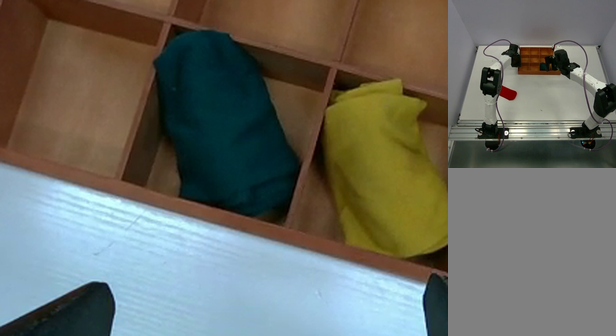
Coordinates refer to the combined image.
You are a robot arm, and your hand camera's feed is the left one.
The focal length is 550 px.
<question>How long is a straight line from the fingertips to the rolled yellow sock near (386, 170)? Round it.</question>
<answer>approximately 12 centimetres</answer>
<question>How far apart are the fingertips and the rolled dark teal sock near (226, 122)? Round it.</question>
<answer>approximately 12 centimetres</answer>
